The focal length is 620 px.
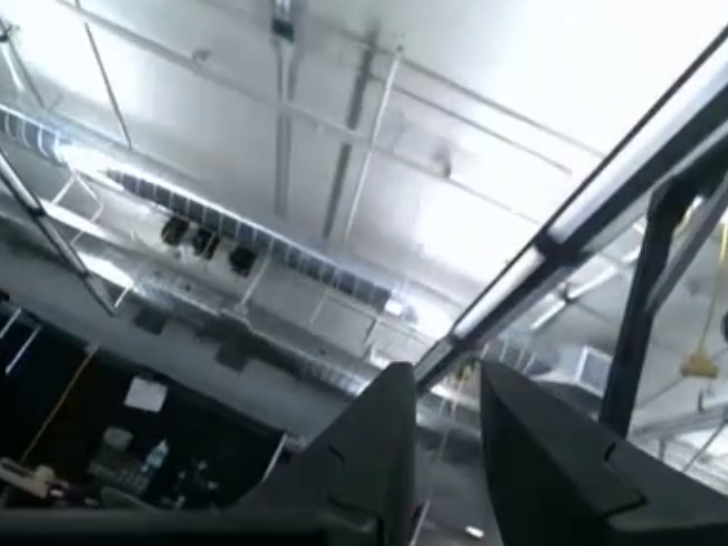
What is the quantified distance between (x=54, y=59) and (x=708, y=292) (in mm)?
3169

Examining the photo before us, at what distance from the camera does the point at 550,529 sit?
6.9 centimetres

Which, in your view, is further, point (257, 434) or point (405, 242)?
point (257, 434)

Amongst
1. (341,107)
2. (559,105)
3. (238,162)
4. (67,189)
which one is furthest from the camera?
(67,189)

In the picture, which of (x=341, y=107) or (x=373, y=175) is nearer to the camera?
(x=341, y=107)

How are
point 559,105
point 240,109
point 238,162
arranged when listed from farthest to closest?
point 238,162 → point 240,109 → point 559,105

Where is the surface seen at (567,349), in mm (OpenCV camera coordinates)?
(1231, 460, 3653)

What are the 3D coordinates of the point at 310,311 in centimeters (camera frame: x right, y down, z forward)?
(-36.1, 26.4, 426.5)

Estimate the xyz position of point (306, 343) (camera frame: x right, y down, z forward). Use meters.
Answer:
(-0.402, 0.504, 4.413)

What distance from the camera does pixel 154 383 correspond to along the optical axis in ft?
15.41

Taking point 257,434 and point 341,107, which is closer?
point 341,107

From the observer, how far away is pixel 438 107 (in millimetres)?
2233

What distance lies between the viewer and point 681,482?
0.06 meters

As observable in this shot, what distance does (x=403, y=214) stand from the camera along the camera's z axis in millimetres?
2953

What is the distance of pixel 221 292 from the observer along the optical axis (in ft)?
14.43

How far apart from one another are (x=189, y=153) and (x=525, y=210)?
1.79m

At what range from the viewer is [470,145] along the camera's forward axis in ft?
7.68

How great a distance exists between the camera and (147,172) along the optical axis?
3450 mm

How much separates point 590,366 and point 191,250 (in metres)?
2.60

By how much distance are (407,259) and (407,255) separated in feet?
0.15

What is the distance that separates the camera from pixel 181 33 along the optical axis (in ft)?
8.19

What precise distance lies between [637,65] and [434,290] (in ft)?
6.40

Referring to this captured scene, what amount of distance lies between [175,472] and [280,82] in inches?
120.30
